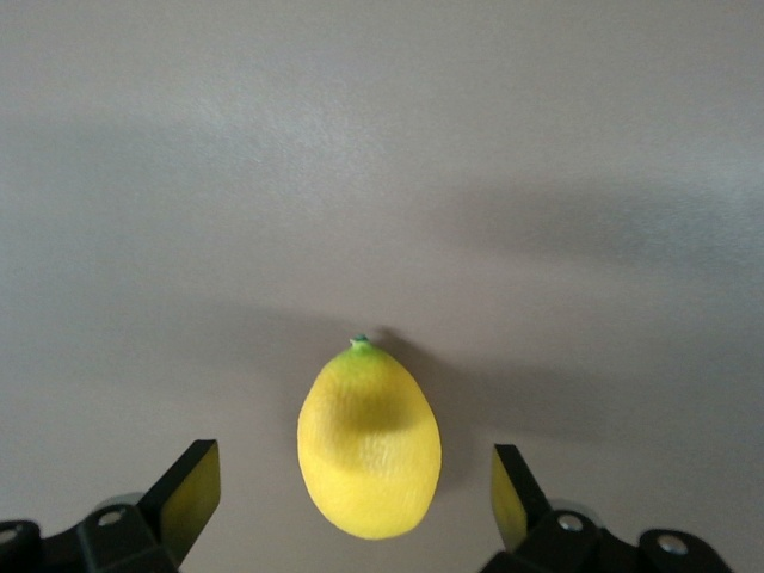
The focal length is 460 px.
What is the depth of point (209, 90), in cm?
22.1
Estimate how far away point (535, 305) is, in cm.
21.9
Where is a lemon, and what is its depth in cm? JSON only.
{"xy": [367, 429], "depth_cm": 18.7}
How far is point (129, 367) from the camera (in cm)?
26.1
